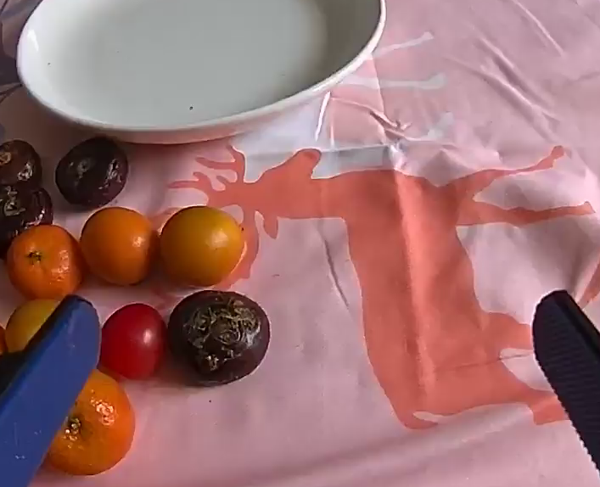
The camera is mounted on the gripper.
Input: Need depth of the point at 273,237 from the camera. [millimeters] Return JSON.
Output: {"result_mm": 257}
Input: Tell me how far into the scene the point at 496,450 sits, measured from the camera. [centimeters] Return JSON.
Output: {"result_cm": 18.6}
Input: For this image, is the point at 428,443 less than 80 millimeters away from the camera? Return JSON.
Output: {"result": false}
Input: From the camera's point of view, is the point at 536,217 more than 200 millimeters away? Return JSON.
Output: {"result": true}
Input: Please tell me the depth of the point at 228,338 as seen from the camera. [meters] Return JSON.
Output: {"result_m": 0.206}
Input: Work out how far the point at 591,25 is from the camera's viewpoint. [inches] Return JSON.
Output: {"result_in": 13.3}
